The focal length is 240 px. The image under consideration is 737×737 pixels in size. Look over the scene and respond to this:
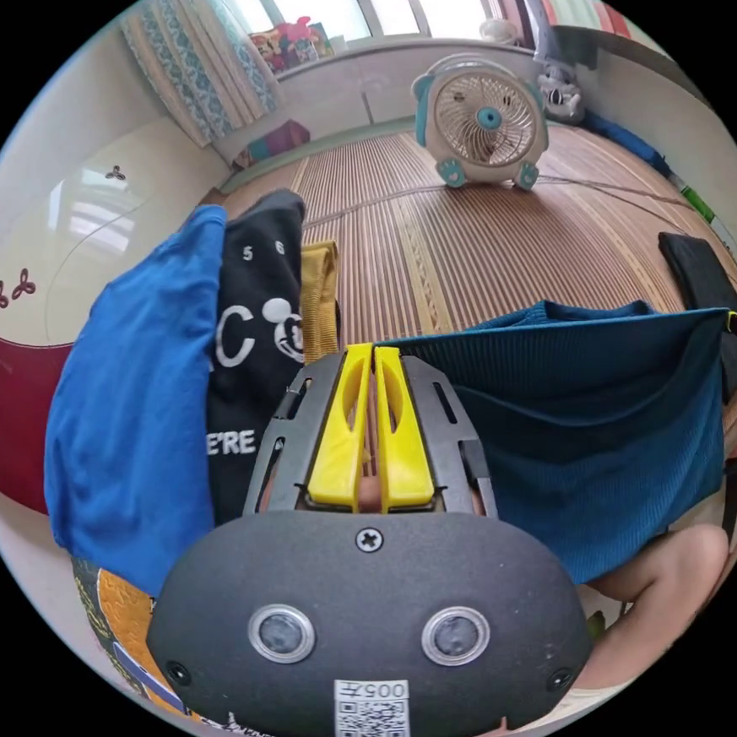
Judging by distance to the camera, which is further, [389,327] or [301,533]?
[389,327]

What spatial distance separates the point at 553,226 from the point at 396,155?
24.64 inches

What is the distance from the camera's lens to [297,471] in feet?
0.222

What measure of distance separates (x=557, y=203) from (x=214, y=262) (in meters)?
0.701

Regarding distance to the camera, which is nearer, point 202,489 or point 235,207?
point 202,489

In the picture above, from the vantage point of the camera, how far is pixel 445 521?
0.051 meters

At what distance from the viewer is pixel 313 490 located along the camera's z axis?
64 mm

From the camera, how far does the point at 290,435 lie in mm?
78

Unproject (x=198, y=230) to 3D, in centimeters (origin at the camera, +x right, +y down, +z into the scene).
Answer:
(-16.4, -13.1, 17.0)

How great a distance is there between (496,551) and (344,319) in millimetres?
378

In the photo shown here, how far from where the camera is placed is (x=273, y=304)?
17.1 cm

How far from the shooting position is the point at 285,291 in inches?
7.02

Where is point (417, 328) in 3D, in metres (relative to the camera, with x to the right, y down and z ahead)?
(0.073, -0.059, 0.345)

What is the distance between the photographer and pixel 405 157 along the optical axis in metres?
0.622

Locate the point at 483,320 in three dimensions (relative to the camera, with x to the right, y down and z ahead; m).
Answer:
(0.170, -0.070, 0.324)

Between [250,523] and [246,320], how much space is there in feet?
0.488

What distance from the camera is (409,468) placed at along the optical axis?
0.070m

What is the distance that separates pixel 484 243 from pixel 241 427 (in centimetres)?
47.0

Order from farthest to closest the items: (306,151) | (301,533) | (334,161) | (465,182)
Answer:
1. (306,151)
2. (334,161)
3. (465,182)
4. (301,533)

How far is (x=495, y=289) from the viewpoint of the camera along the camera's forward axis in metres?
0.338

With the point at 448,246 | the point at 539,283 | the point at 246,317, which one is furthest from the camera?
the point at 448,246

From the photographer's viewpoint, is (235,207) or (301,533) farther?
(235,207)

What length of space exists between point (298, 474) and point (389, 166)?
0.884 metres
